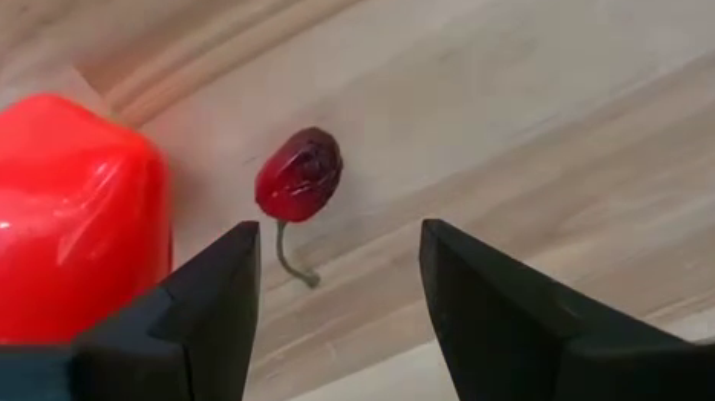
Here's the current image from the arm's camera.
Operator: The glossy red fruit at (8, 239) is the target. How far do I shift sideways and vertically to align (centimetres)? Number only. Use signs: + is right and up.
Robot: [-6.1, 1.3]
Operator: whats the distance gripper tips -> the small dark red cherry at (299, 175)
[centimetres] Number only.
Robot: 1.8
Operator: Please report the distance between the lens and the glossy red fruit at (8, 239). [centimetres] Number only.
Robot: 8.5
